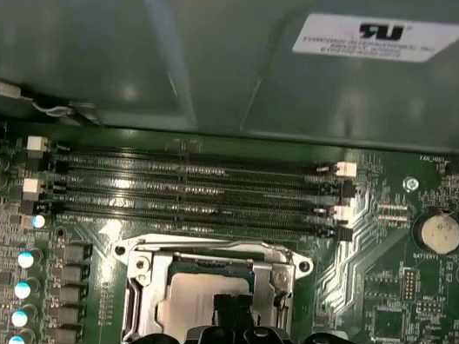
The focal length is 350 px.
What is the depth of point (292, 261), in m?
0.172
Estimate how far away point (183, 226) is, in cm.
17.6
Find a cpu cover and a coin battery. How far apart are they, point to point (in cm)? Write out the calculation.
Cpu cover: pixel (142, 286), depth ≈ 17.2 cm
Coin battery: pixel (439, 232), depth ≈ 17.0 cm
Gap in the image plane ≈ 15.1 cm
Depth gap = 17.2 - 17.0 = 0.2 cm
Distance = √(gap in the image plane² + depth gap²) = √(15.1² + 0.2²) = 15.1 cm
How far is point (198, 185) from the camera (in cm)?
17.6
